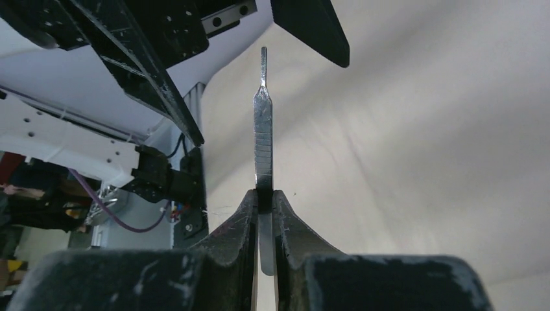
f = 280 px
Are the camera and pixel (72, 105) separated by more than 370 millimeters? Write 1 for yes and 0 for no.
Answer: 1
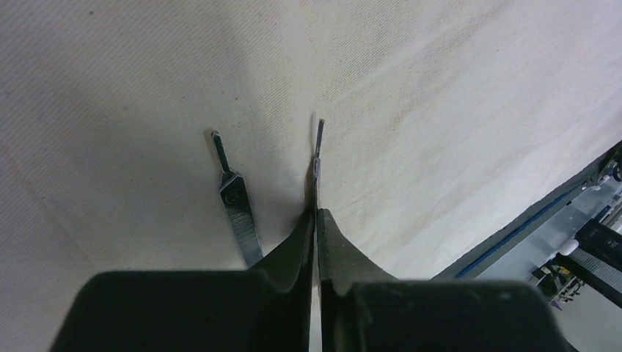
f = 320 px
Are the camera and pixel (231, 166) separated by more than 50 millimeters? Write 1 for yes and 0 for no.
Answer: 1
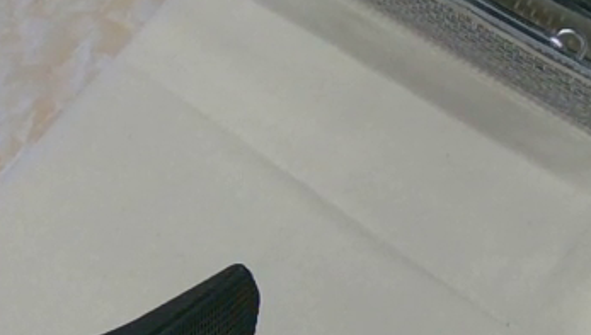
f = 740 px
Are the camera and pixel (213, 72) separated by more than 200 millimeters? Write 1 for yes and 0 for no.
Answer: 1
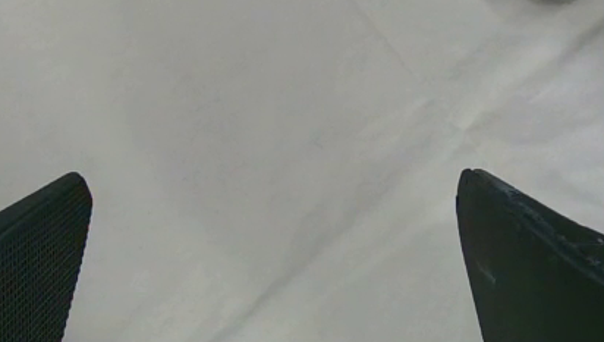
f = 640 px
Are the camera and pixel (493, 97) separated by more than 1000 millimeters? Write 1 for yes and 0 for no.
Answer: 0
